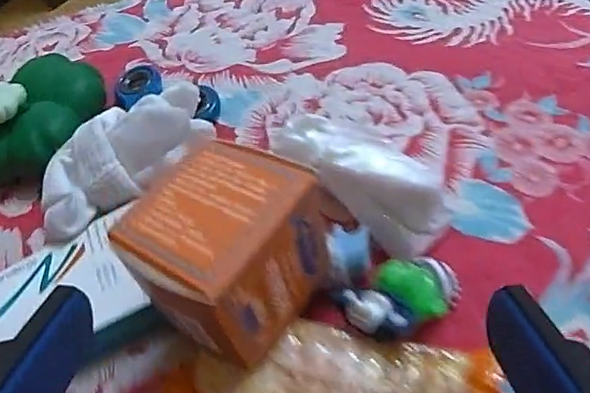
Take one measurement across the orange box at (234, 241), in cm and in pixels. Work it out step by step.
True size: about 5.9 cm
Endpoints: (163, 176), (305, 305)
Apparent size = sqrt((305 - 163)^2 + (305 - 176)^2) = 192 px
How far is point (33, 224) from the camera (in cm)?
22.3
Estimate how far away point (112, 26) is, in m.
0.327
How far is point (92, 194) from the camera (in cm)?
19.2
